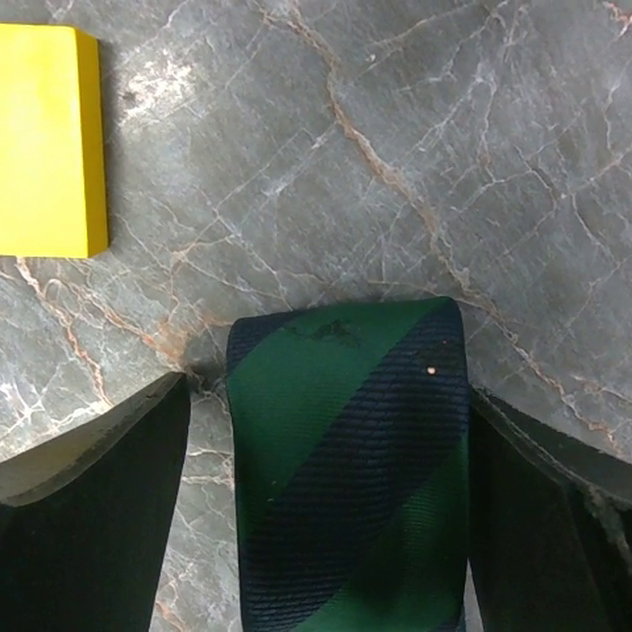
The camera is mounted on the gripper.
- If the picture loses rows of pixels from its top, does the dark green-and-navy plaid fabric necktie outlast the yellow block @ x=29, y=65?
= yes
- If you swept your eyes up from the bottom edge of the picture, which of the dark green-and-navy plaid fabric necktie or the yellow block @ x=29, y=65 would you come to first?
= the dark green-and-navy plaid fabric necktie
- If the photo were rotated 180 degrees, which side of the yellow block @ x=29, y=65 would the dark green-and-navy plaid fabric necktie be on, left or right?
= left
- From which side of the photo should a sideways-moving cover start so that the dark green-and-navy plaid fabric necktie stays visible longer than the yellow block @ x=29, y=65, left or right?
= left
